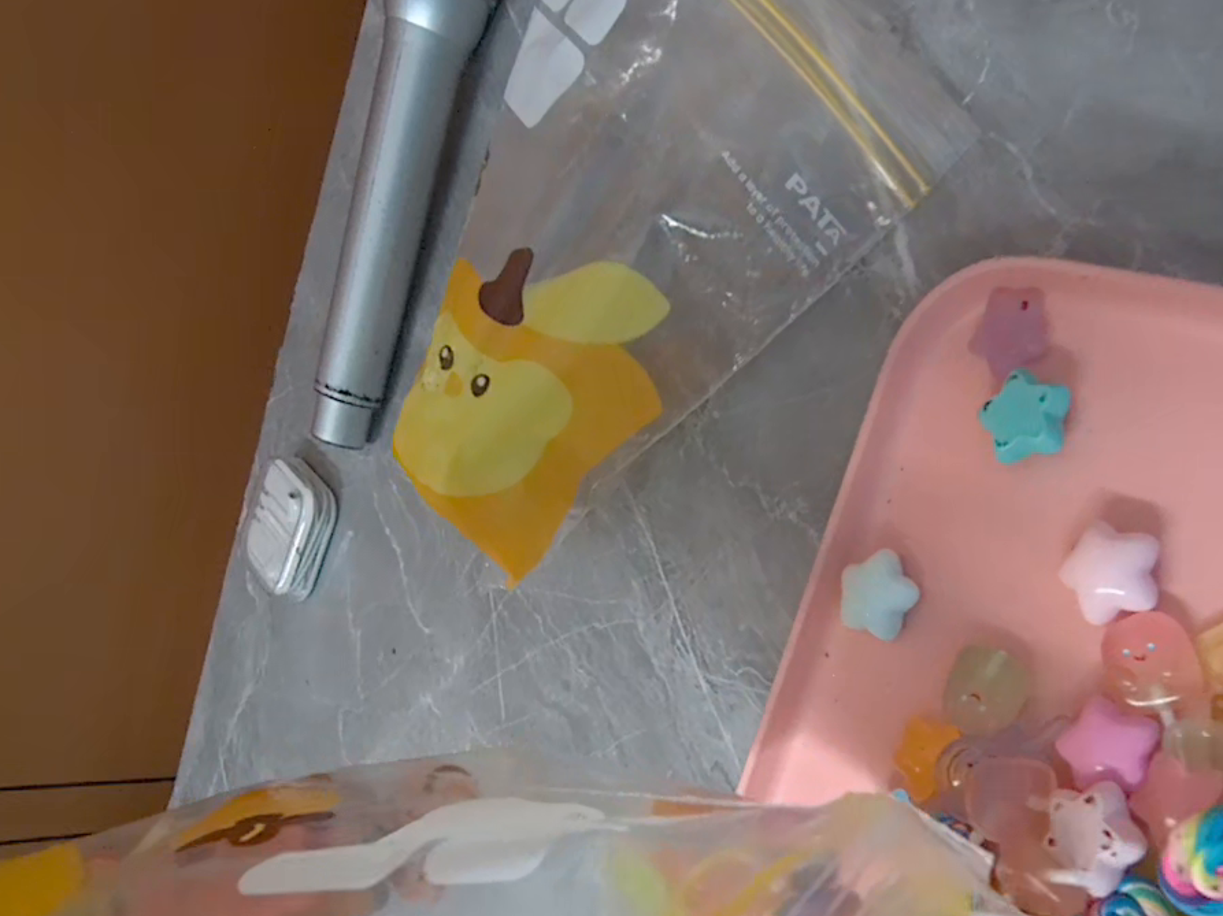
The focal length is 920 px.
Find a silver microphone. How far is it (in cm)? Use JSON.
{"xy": [410, 166], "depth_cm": 42.0}
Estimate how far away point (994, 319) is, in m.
0.258
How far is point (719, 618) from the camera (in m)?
0.319
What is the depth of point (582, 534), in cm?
36.5
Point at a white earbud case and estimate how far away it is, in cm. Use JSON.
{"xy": [289, 529], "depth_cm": 47.6}
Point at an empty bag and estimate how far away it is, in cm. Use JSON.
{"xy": [660, 219], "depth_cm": 29.4}
